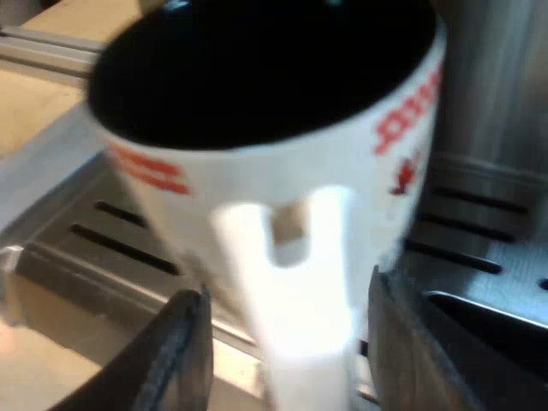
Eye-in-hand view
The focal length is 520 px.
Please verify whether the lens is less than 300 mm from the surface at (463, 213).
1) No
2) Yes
2
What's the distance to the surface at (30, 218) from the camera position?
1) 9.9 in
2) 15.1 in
1
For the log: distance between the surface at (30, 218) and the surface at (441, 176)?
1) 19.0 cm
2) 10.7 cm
1
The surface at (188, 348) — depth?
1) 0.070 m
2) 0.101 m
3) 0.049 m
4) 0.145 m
2
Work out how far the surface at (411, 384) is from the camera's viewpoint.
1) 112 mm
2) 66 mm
1
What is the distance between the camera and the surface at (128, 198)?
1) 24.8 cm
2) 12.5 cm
1
